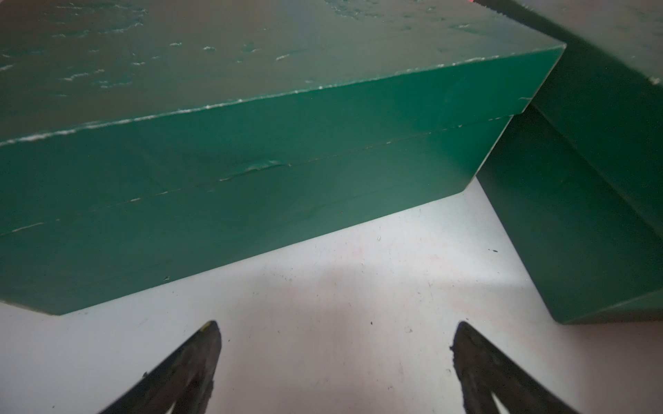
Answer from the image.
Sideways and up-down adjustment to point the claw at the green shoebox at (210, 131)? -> left: 0.05 metres, up: 0.07 metres
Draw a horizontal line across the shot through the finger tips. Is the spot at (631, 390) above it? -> no
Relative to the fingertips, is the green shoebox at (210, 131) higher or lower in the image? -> higher
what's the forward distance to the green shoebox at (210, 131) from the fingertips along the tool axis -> ~0.04 metres
